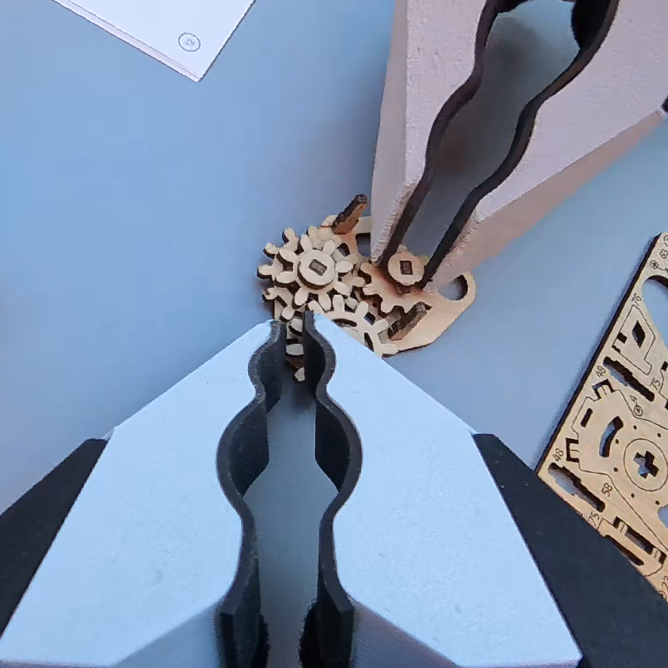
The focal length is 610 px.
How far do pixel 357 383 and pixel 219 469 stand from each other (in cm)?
3.1

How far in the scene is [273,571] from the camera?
5.53 inches

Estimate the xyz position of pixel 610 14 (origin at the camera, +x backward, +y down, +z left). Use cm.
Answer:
(-13.6, -6.6, -5.7)

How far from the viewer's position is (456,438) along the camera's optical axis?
9.6 centimetres

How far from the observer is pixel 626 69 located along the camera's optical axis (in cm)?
13.8

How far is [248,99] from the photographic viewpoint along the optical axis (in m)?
0.184

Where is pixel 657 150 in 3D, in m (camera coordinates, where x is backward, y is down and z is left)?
(-0.231, -0.065, -0.115)

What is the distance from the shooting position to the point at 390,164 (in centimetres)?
15.5

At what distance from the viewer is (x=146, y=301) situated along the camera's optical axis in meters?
0.153

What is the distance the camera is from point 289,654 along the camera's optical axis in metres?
0.135

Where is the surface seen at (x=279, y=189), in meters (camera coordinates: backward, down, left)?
(-0.177, -0.041, 0.016)

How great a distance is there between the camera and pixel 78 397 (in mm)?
140

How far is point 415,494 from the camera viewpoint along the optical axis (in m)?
0.084
